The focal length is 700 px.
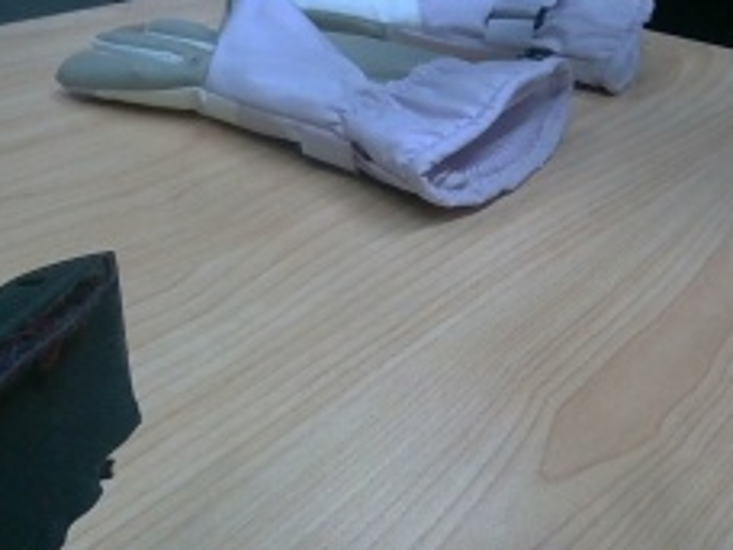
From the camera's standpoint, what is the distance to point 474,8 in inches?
15.17

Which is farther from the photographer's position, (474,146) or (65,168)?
(65,168)

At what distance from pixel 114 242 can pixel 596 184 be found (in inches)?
7.39

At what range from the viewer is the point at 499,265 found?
235 mm

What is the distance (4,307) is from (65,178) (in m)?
0.23

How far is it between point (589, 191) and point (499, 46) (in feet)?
0.46

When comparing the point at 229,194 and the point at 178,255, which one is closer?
the point at 178,255

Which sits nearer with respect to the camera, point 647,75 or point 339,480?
point 339,480

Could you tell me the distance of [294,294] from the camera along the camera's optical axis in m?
0.22

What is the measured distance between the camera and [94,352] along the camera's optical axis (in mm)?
84

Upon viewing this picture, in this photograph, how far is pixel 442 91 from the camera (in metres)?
0.29

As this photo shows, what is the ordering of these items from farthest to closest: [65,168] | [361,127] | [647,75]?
[647,75], [65,168], [361,127]

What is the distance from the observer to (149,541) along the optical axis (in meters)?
0.15

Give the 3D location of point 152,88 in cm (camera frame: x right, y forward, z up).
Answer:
(-10.1, 33.5, 8.9)

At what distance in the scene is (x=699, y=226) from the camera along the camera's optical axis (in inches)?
10.03

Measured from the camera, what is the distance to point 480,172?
0.878ft

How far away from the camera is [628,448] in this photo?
16.8 cm

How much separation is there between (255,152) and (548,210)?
0.13 m

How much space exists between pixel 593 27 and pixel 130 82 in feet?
0.79

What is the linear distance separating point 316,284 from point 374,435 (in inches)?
2.65

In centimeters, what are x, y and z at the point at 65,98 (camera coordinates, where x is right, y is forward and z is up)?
(-15.6, 36.6, 9.2)

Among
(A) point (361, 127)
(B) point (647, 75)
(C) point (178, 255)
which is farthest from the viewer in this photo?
(B) point (647, 75)

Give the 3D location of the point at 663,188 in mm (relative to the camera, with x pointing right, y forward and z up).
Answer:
(121, 279, 35)
